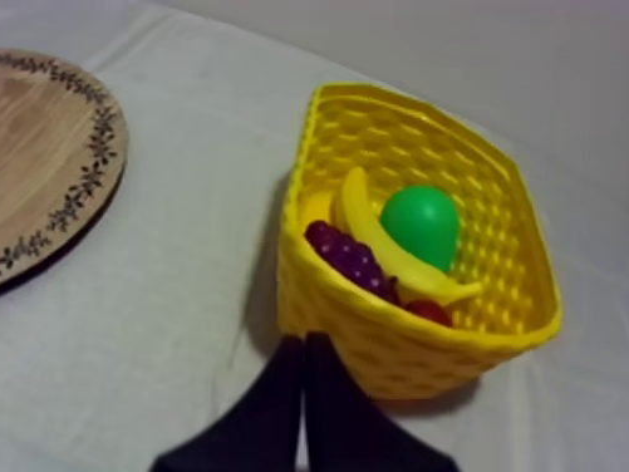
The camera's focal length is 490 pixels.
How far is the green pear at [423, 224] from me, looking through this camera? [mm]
363
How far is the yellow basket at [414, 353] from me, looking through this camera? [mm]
237
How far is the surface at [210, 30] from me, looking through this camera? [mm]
566
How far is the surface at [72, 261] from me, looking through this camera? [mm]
295
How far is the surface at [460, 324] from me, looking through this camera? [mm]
354
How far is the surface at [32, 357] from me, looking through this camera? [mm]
242
